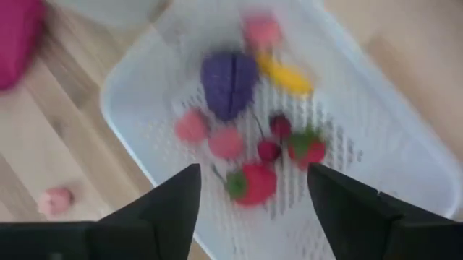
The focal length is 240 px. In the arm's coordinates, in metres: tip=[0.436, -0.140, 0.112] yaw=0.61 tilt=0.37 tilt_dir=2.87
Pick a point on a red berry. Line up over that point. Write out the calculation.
Red berry: at (269, 150)
Going straight down, the gripper lands at: (271, 142)
Offset right in the picture ≈ -0.002 m
Offset up in the picture ≈ -0.006 m
Picture right, in the arm's axes = (cos(yaw), sin(yaw)) = (cos(0.61), sin(0.61)) = (0.820, 0.573)
Picture up, in the arm's axes = (-sin(yaw), cos(yaw)) = (-0.573, 0.820)
Move = offset right × picture right + offset up × picture up = -0.002 × (0.820, 0.573) + (-0.006) × (-0.573, 0.820) = (0.002, -0.006) m
New position = tip + move = (0.436, -0.140) + (0.002, -0.006) = (0.438, -0.146) m
Length of the move = √(0.002² + (-0.006)²) = 0.006 m
Lined up before moving (within 0.02 m)? 0.006 < 0.02, so yes
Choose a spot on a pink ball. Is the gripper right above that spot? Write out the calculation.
Pink ball: at (226, 140)
Going straight down, the gripper lands at: (271, 142)
Offset right in the picture ≈ -0.041 m
Offset up in the picture ≈ 0.002 m
Picture right, in the arm's axes = (cos(yaw), sin(yaw)) = (cos(0.61), sin(0.61)) = (0.820, 0.573)
Picture up, in the arm's axes = (-sin(yaw), cos(yaw)) = (-0.573, 0.820)
Move = offset right × picture right + offset up × picture up = -0.041 × (0.820, 0.573) + 0.002 × (-0.573, 0.820) = (-0.035, -0.022) m
New position = tip + move = (0.436, -0.140) + (-0.035, -0.022) = (0.401, -0.162) m
Length of the move = √((-0.035)² + (-0.022)²) = 0.041 m
Lined up (within 0.02 m)? 0.041 ≥ 0.02, so no
